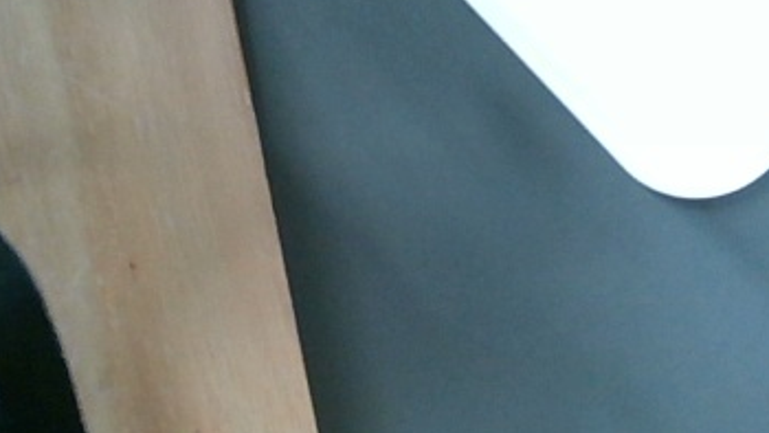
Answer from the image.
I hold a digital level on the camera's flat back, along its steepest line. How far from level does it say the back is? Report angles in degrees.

32

